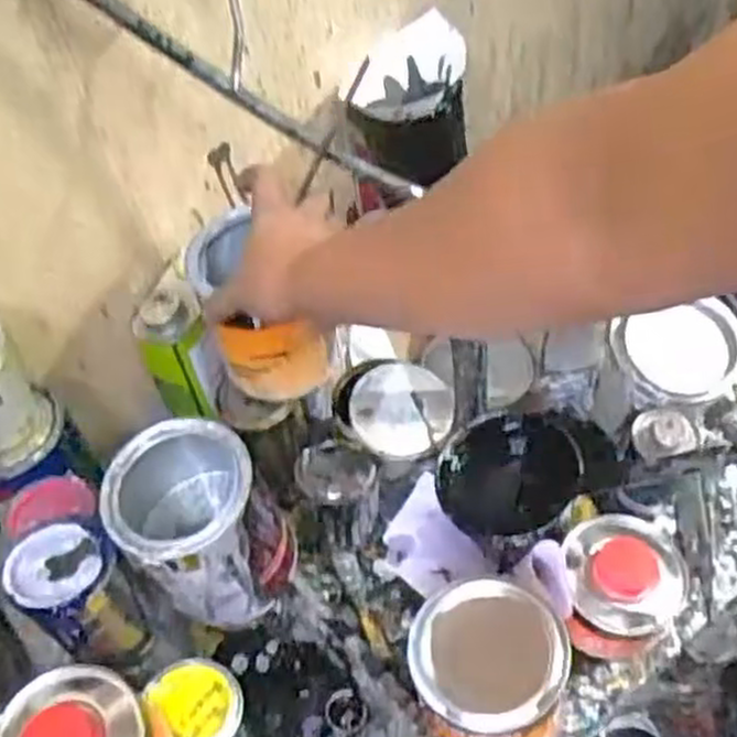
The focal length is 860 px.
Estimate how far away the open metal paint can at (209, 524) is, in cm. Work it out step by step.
Endpoints: (122, 447), (276, 604)
Actual span ≈ 16.3 cm
Apparent span = √((276 - 122)² + (604 - 447)²) = 220 px
Depth = focal length · actual span / apparent span = 860 · 16.3 / 220 = 63.7 cm
